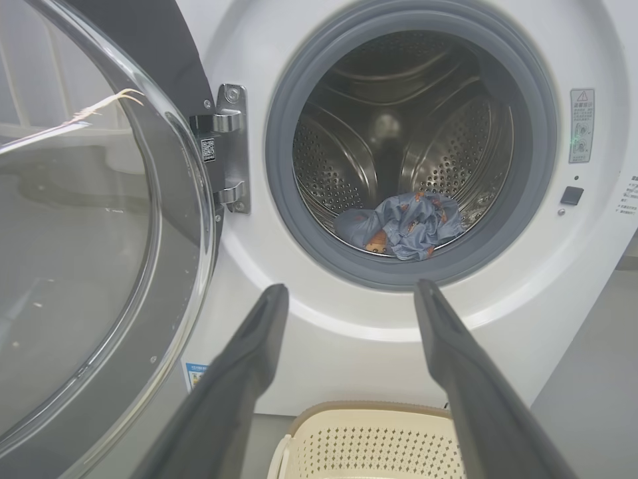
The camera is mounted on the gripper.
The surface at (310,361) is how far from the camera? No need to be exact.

It's roughly 49 cm from the lens.

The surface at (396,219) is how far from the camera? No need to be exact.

It's roughly 50 cm from the lens.

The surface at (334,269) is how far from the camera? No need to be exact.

It's roughly 43 cm from the lens.

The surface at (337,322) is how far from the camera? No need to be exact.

It's roughly 47 cm from the lens.

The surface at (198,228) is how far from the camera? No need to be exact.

It's roughly 23 cm from the lens.

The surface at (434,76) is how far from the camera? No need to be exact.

It's roughly 62 cm from the lens.

